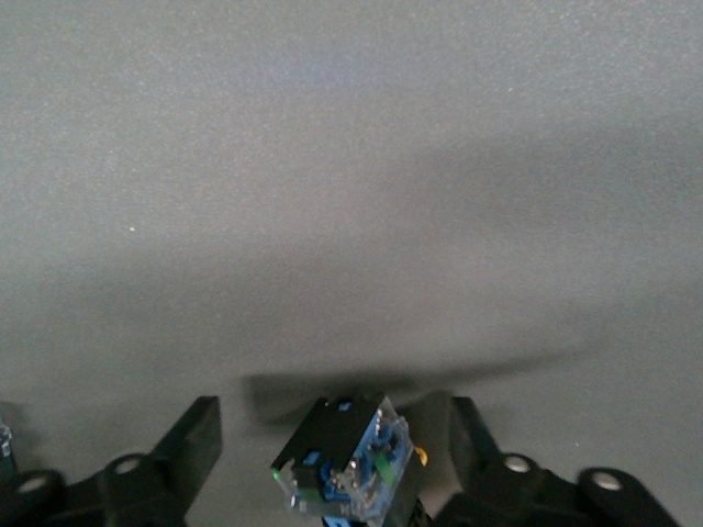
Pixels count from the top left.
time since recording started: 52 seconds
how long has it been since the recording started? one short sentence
it's been 52 seconds since the recording started.

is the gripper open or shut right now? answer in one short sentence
the gripper is open.

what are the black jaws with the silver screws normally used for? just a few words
grabbing and holding things

Depth estimate for the point at (350,189), please. (Unit: centimeters) Just the number.
13.6

please estimate depth for the spot seen at (349,455)
(Unit: centimeters) Just the number.
12.5

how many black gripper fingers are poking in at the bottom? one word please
two

